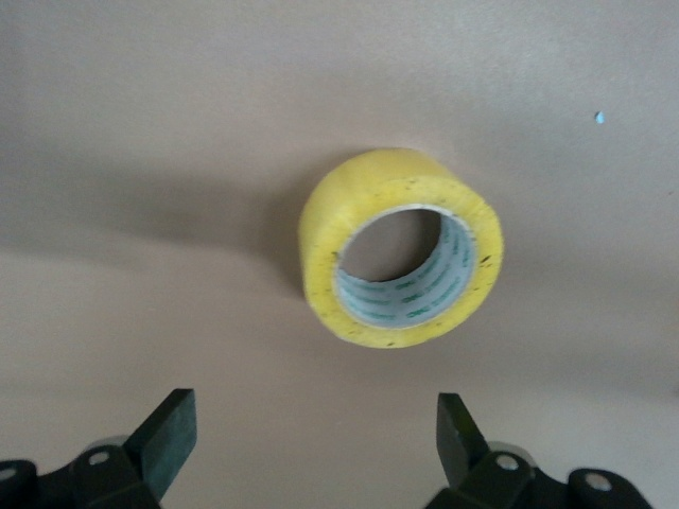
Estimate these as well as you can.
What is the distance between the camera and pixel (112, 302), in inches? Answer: Approximately 10.1 in.
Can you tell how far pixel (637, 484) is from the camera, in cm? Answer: I'd estimate 48.2 cm.
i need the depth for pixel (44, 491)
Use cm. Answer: About 10.0 cm.
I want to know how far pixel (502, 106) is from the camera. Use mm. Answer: Estimated at 231 mm.
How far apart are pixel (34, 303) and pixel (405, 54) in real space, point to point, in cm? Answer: 26.0 cm or so.
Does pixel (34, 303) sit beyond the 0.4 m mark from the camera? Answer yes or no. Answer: No
